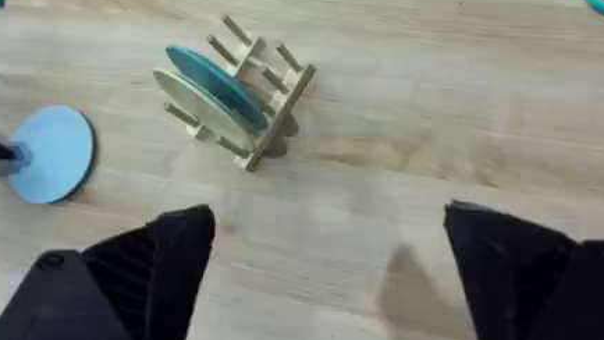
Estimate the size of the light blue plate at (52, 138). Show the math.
Real size: about 11.4 cm
Edge pixels: (51, 107), (51, 202)
Apparent size = 202 - 107 = 95 px
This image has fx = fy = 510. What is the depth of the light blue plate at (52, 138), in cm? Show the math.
Depth = focal length * real size / apparent size = 510 * 11.4 / 95 = 61.2 cm
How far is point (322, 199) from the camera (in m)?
0.493
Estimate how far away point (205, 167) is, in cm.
53.4
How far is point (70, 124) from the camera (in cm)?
58.4
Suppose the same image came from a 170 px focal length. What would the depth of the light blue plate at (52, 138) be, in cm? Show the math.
Depth = focal length * real size / apparent size = 170 * 11.4 / 95 = 20.4 cm
